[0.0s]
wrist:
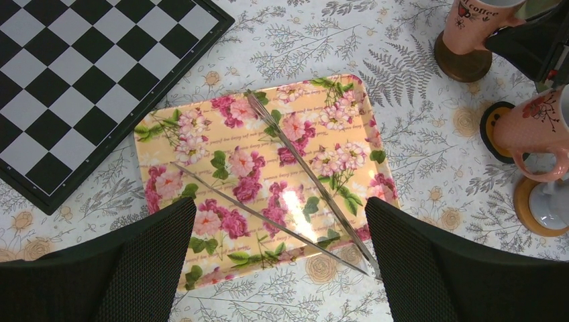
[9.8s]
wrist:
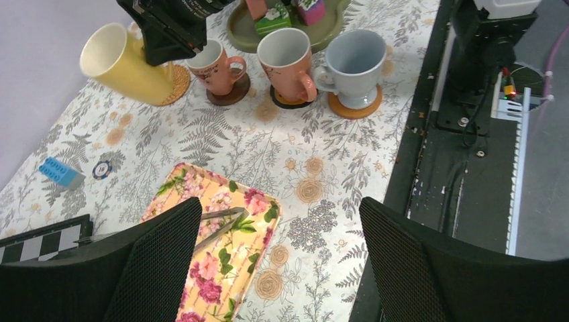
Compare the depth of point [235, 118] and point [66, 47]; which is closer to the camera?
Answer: point [235, 118]
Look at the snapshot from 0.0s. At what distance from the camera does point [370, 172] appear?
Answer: approx. 37.9 centimeters
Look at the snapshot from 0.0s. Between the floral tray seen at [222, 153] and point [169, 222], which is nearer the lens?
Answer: point [169, 222]
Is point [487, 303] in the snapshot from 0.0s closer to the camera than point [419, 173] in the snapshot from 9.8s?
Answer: yep
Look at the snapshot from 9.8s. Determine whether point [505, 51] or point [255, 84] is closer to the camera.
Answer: point [505, 51]
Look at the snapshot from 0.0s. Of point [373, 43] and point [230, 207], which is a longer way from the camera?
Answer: point [373, 43]
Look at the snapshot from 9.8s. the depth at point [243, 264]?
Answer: approx. 41.2 centimeters
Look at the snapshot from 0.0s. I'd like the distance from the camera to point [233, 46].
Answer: approx. 38.6 centimeters
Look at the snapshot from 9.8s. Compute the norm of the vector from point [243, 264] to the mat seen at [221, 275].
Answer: approx. 3.6 centimeters
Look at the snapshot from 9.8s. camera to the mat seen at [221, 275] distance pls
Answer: approx. 41.1 centimeters
